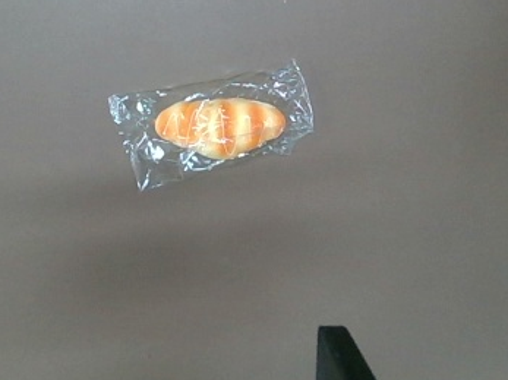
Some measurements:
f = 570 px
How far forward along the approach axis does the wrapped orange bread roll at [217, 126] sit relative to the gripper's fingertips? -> around 42.8 cm
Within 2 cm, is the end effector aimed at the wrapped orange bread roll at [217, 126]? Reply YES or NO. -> NO
